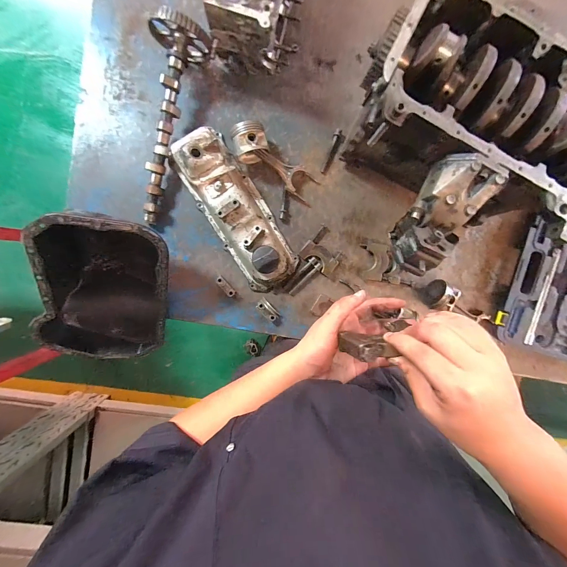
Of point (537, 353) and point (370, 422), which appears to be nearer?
point (370, 422)

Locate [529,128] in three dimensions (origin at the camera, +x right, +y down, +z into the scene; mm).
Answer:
(396, -249, 437)

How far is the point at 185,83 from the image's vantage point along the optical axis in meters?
0.653

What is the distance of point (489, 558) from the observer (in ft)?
0.693

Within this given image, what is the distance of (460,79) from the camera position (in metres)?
0.440

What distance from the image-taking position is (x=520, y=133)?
0.443m

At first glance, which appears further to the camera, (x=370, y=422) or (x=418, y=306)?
(x=418, y=306)

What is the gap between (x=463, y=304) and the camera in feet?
2.420

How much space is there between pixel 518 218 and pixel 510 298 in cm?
20.8

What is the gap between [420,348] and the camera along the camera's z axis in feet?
0.844

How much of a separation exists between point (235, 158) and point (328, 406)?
1.986 ft

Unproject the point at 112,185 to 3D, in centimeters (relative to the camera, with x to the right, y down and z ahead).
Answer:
(-42.9, -24.7, 68.2)

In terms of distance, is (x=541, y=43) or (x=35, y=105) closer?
(x=541, y=43)

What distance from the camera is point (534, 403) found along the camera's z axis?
1566mm

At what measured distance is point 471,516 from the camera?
9.75 inches

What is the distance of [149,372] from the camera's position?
144.9 centimetres

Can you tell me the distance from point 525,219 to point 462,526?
0.755 metres

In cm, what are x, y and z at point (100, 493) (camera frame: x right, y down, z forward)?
(-18.0, 20.6, 26.7)

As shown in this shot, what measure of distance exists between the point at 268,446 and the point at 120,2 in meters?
0.957

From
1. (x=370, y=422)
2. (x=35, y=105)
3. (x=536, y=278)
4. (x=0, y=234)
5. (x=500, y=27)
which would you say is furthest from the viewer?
(x=35, y=105)

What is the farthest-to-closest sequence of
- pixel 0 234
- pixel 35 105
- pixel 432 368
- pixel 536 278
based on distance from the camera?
pixel 35 105
pixel 0 234
pixel 536 278
pixel 432 368

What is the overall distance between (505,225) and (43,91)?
2.002 m

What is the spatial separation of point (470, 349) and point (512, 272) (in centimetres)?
65.6
